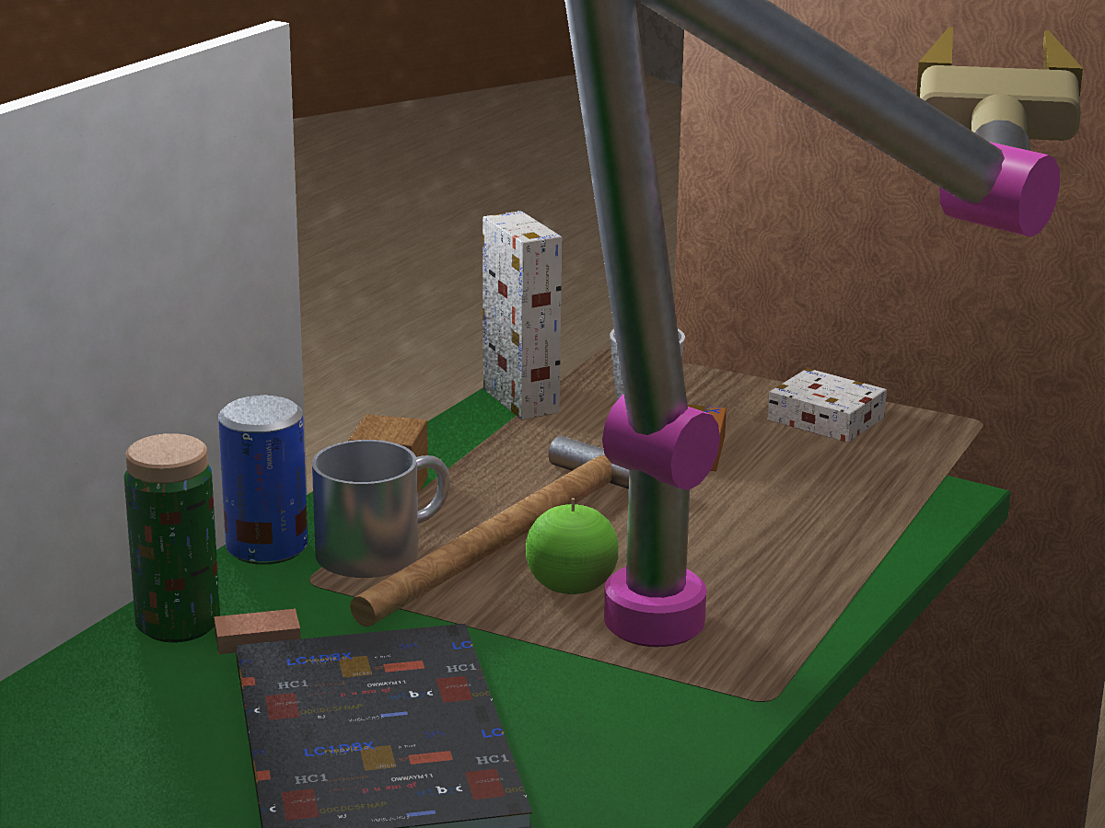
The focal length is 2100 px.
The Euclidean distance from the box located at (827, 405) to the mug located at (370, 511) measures 1.6 ft.
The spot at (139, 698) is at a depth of 4.9 ft.
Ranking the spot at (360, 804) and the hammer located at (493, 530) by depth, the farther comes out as the hammer located at (493, 530).
